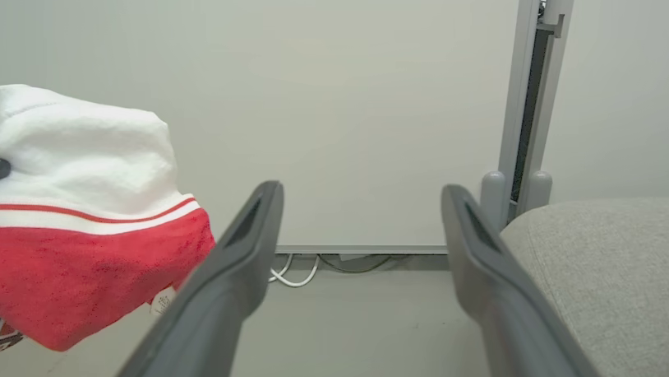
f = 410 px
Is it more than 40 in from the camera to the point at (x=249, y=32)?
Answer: No.
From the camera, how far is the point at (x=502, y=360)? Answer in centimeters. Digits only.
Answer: 6.5
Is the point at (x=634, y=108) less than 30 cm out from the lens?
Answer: No.
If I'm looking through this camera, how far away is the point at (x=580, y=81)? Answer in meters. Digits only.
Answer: 0.596
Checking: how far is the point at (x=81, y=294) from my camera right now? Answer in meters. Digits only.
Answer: 0.219
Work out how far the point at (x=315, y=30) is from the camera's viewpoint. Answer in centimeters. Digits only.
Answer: 60.9
